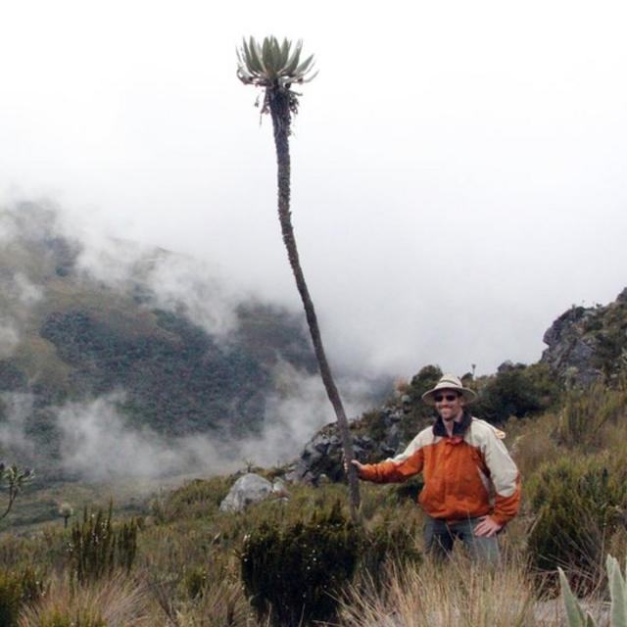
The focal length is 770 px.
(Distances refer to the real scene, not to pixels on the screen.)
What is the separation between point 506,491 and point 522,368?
1749 cm

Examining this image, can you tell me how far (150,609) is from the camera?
561 cm

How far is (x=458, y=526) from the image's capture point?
5746mm

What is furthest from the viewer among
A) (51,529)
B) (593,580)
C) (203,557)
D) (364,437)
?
(364,437)

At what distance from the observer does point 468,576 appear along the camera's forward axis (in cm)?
467

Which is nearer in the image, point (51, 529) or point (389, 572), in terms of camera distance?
point (389, 572)

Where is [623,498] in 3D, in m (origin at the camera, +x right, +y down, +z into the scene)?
(2.55, 1.52, 6.32)

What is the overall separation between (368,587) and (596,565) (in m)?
1.58

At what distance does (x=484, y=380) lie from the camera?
2281 centimetres

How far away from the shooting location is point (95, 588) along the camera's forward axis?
5.66 meters

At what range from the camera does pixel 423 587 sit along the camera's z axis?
435 centimetres

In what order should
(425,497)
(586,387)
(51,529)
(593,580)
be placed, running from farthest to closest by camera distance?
1. (586,387)
2. (51,529)
3. (425,497)
4. (593,580)

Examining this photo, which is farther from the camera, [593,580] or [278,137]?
[278,137]

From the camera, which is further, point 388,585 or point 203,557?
point 203,557

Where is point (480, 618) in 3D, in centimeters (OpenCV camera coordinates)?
(80, 147, 370)

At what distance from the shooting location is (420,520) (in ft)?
33.5

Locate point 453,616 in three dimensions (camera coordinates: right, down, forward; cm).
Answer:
(71, 154, 390)

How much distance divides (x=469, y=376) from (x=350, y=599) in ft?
73.9

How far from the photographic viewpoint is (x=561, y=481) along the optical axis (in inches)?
294

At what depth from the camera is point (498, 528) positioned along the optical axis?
5367 mm

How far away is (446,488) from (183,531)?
9.18 metres

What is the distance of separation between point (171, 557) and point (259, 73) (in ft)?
17.7

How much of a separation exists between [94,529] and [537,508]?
4408 millimetres
